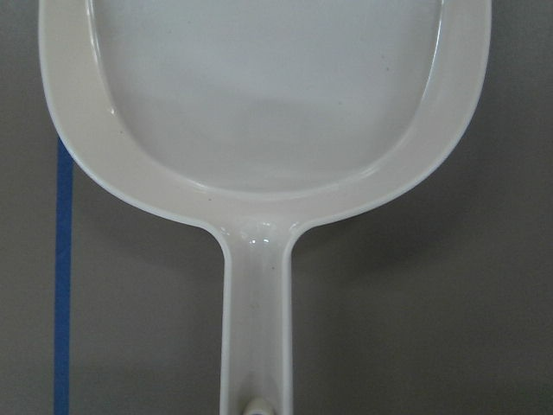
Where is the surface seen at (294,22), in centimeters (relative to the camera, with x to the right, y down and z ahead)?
(1.0, -10.8, 23.2)

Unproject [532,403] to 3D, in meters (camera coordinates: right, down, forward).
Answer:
(0.161, 0.122, 0.251)

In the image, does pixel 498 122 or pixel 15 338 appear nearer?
pixel 498 122

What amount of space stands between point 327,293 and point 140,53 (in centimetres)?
18.3

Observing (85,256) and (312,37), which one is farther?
(85,256)

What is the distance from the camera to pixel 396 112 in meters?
0.232

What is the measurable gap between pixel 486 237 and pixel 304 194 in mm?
114

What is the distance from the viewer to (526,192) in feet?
0.788

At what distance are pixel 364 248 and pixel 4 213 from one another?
0.226m

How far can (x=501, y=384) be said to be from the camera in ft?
0.823

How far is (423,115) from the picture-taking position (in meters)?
0.227

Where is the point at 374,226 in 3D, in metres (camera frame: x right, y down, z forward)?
(0.059, 0.010, 0.244)

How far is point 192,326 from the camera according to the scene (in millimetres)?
254

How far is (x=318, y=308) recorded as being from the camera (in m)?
0.250

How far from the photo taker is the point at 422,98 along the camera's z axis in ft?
0.753

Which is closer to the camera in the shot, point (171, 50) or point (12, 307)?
point (171, 50)

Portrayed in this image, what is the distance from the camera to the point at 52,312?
0.257m

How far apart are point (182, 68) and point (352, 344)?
19.7cm

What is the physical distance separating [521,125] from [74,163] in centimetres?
27.0

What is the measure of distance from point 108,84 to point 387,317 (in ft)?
0.724

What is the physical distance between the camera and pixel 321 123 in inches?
9.29
